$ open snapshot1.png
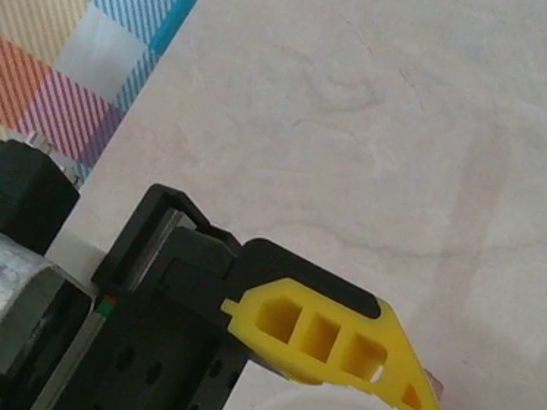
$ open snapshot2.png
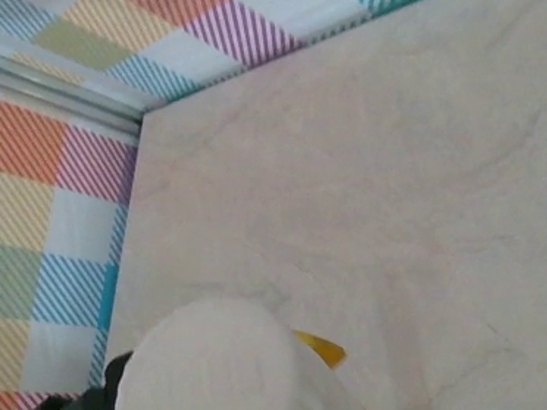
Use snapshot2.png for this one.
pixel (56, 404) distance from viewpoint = 19.1 cm.
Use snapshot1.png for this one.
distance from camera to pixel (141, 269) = 16.0 cm.
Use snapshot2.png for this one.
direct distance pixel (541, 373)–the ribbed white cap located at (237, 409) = 27.2 cm.
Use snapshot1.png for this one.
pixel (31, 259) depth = 9.3 cm.
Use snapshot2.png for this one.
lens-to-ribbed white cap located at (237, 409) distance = 10.7 cm.
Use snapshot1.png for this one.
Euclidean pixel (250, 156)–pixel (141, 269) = 39.9 cm.
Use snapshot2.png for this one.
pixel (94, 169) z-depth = 80.9 cm.
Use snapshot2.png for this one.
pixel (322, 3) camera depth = 51.7 cm.
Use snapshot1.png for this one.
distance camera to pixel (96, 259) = 15.9 cm.
